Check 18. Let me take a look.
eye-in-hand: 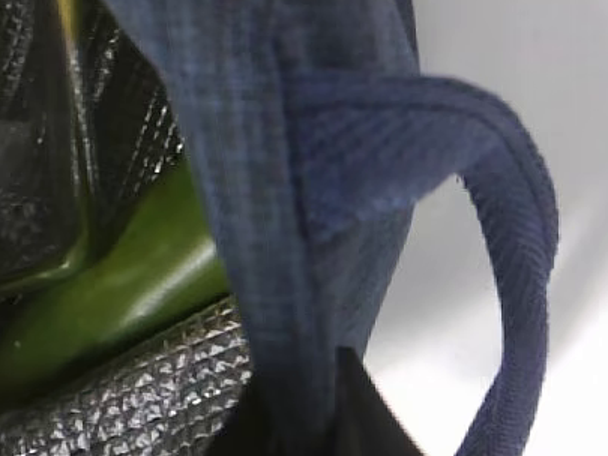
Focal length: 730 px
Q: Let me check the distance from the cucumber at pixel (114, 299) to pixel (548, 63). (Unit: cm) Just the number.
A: 14.2
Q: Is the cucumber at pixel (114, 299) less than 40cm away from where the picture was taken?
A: yes
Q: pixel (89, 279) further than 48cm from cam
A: no
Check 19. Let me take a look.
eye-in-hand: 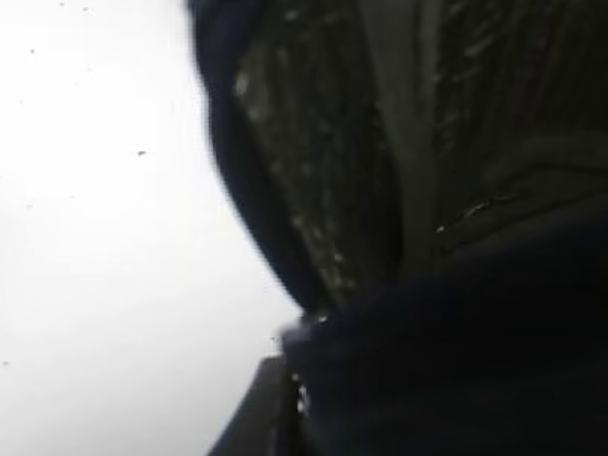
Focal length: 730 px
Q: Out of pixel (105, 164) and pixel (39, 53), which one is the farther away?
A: pixel (39, 53)
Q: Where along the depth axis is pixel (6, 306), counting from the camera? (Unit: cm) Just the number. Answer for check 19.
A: 23.6
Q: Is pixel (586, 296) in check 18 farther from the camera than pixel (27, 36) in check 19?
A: no
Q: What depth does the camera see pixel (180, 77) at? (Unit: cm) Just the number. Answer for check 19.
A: 27.3
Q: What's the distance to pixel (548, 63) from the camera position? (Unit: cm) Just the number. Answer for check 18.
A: 21.9
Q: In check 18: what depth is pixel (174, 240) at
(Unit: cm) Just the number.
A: 19.8
